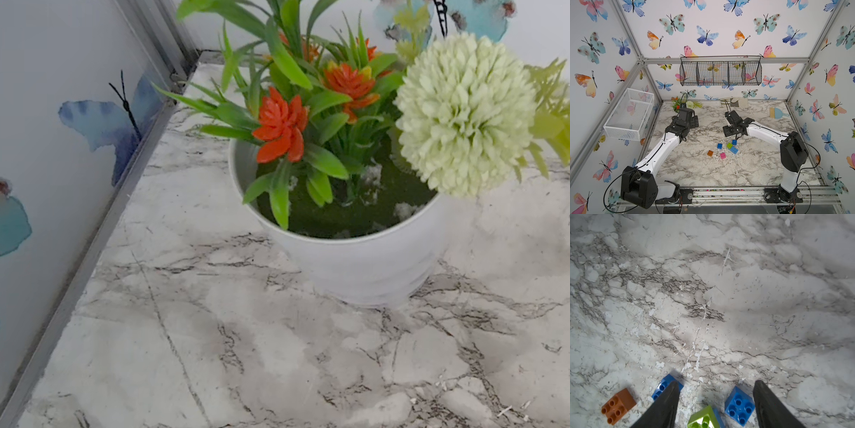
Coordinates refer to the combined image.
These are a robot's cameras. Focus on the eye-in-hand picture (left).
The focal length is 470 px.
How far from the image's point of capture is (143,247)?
424mm

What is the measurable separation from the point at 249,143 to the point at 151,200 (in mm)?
186

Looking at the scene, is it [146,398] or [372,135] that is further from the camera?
[146,398]

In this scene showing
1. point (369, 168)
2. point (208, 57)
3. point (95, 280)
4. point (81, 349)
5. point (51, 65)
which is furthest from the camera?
point (208, 57)

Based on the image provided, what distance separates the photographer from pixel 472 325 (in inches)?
11.99

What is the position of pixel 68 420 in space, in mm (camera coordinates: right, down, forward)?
(-138, 132, 358)

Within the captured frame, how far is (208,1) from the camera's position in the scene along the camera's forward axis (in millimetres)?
233

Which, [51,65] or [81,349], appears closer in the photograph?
[81,349]

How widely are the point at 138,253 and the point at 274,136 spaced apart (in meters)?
0.23

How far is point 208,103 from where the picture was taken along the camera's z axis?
25.6 centimetres

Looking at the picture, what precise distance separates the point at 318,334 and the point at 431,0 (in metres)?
0.29

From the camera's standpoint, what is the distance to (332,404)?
1.005ft

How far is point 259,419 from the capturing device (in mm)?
317

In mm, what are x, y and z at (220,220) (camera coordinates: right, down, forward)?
(-46, 8, 419)

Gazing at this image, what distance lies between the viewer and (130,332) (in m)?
0.38

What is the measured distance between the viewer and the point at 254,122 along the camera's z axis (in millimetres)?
240

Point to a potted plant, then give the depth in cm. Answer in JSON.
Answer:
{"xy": [366, 257], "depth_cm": 24.6}

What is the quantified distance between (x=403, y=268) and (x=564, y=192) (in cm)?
17.3
